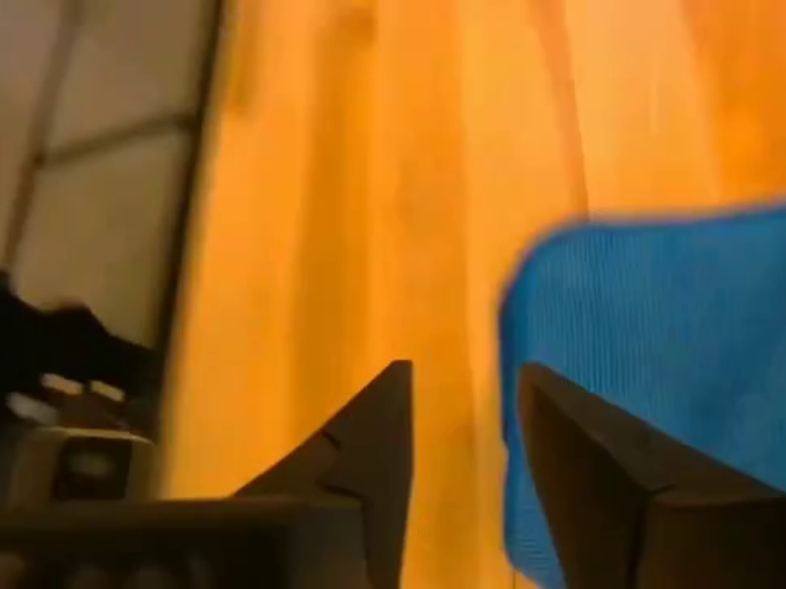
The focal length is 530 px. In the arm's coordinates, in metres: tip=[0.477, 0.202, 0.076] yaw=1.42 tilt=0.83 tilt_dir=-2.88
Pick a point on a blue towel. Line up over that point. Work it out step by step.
Blue towel: at (752, 324)
Going straight down, the gripper lands at: (555, 429)
Error right in the image ~ 0.064 m
Error up in the image ~ 0.028 m
Image right, in the arm's axes = (cos(yaw), sin(yaw)) = (cos(1.42), sin(1.42)) = (0.150, 0.989)
Image up, in the arm's axes = (-sin(yaw), cos(yaw)) = (-0.989, 0.150)
Move = error right * image right + error up * image up = 0.064 * (0.150, 0.989) + 0.028 * (-0.989, 0.150) = (-0.018, 0.067) m
Target = tip + move = (0.477, 0.202) + (-0.018, 0.067) = (0.459, 0.269) m
Length of the move = sqrt((-0.018)**2 + 0.067**2) = 0.069 m
Lined up to begin with (within 0.02 m)? 0.069 >= 0.02, so no
